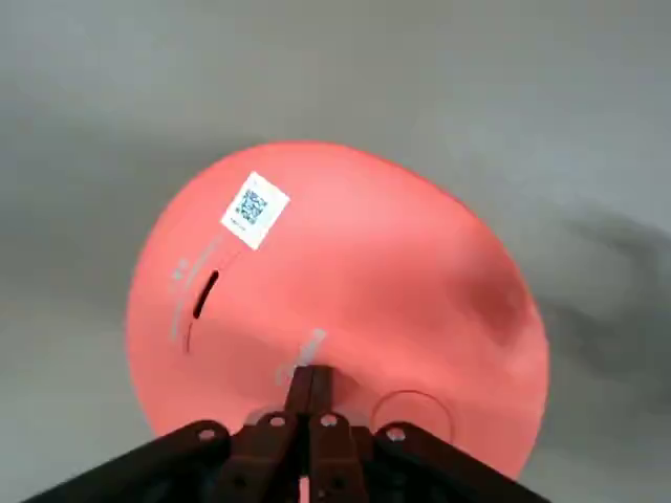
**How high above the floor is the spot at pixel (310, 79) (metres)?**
~0.00m

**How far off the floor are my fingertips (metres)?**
~0.21m

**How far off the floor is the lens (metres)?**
~0.35m

